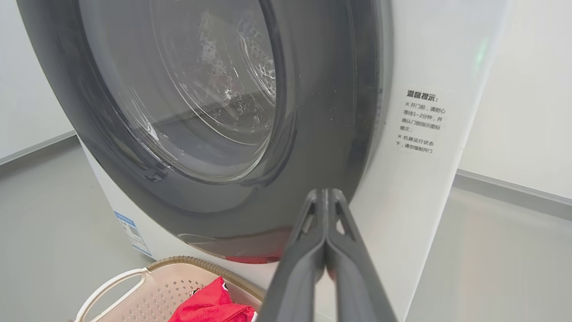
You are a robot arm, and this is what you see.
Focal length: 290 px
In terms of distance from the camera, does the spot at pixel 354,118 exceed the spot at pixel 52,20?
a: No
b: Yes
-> a
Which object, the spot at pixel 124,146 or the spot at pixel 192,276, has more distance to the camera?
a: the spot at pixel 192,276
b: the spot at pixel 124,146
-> a
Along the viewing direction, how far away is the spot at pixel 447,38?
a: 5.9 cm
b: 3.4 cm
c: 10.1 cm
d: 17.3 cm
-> d
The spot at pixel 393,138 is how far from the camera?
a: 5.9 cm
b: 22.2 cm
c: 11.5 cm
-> b
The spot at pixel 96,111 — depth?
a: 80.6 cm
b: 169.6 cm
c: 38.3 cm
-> c
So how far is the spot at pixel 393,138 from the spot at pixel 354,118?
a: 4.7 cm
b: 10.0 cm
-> a
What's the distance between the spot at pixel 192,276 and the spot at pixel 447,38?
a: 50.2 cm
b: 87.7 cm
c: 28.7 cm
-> a
